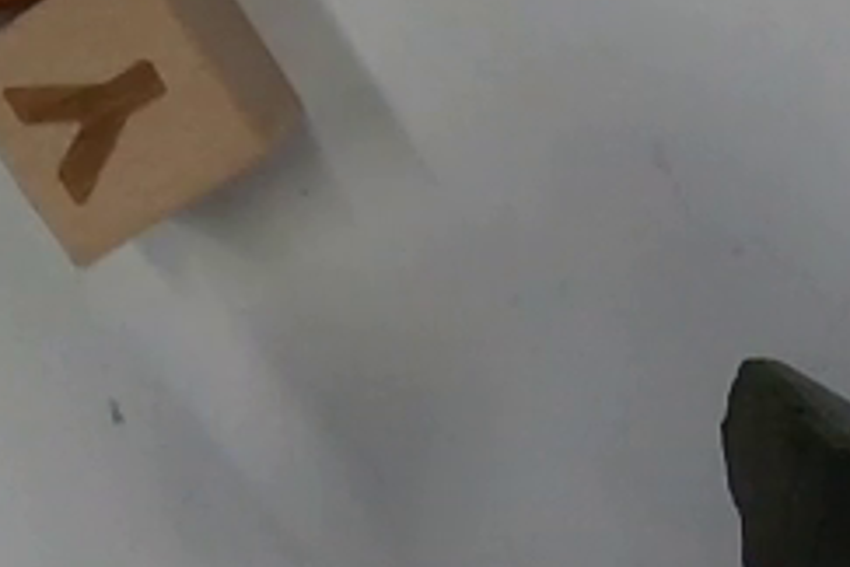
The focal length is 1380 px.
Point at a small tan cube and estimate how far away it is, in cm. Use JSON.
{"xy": [134, 92], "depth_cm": 16.7}
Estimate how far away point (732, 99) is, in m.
0.188
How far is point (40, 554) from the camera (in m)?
0.219
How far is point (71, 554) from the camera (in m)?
0.218
